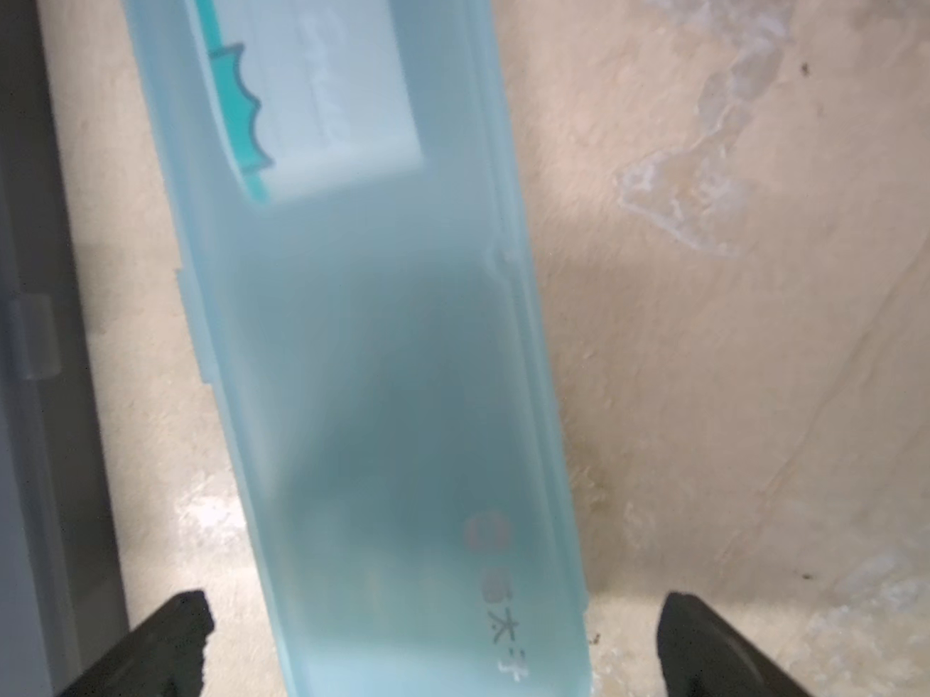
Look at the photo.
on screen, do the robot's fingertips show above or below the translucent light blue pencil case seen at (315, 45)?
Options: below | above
below
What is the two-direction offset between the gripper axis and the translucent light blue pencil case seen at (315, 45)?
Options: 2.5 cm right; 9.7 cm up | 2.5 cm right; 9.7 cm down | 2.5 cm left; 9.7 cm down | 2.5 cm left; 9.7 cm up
2.5 cm left; 9.7 cm up
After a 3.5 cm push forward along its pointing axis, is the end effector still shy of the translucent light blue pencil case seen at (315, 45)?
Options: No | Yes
Yes
